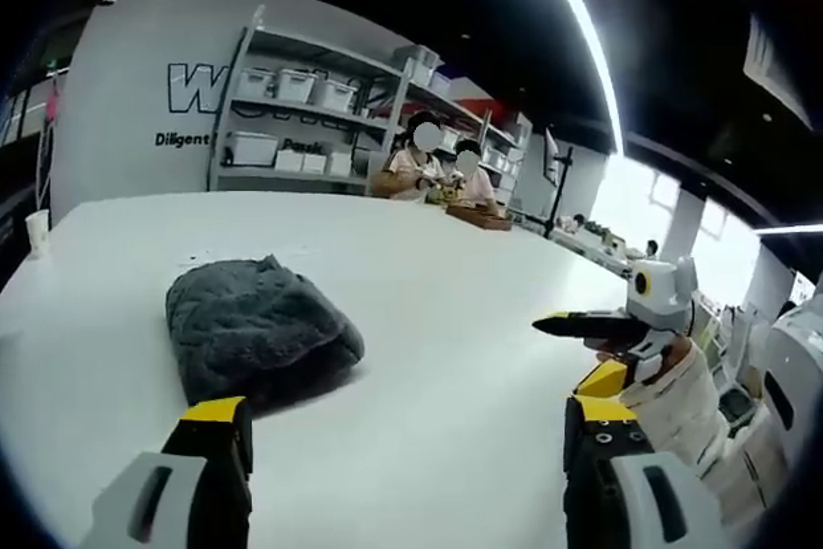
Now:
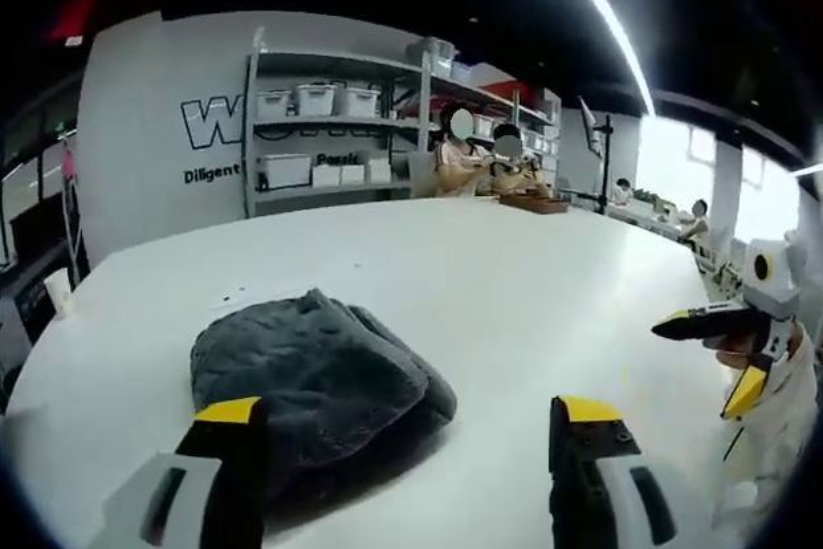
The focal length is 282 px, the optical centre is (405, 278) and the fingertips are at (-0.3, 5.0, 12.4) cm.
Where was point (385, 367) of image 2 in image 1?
[317, 307]
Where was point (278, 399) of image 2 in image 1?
[242, 320]
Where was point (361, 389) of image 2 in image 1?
[299, 321]
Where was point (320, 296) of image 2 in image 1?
[274, 261]
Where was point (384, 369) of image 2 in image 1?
[317, 308]
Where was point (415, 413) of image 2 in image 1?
[334, 346]
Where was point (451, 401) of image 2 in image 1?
[360, 345]
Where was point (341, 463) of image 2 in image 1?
[279, 371]
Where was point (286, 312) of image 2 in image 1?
[248, 269]
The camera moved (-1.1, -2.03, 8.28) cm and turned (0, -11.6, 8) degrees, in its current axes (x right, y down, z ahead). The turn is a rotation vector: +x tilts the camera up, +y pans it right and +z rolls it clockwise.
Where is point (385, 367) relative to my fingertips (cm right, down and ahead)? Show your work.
Same point in image 1: (317, 307)
Lens distortion: small
Corrected for the turn = (317, 307) rotated by (0, 11.6, -8) degrees = (381, 313)
Disparity in y = 313 − 367 = -54 px
Pixels from centre = 313 − 278 = 35 px
Depth = (focal length × move down − pixels from centre × move ahead) ÷ disparity = (282 × (-2.03) − 35 × 8.28) ÷ (-54) = (-572.46 − 289.8) ÷ (-54) = -862.26 ÷ (-54) = 16.0 cm
Right of the camera ≈ -1.2 cm
Down from the camera ≈ 5.2 cm
Offset = (right, down, depth) − fingertips = (-1.2, 5.2, 16.0) − (-0.3, 5.0, 12.4) = (-0.9, 0.2, 3.6) cm
Between the fingers? no
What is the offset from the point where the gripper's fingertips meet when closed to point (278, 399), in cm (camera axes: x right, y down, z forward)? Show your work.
Same point in image 1: (242, 320)
Lens distortion: too large to triangulate
Depth by eye ≈ 13.9 cm
Right of the camera ≈ -7.3 cm
Down from the camera ≈ 6.9 cm
Offset = (right, down, depth) − fingertips = (-7.3, 6.9, 13.9) − (-0.3, 5.0, 12.4) = (-7.0, 1.9, 1.5) cm
Between the fingers? no
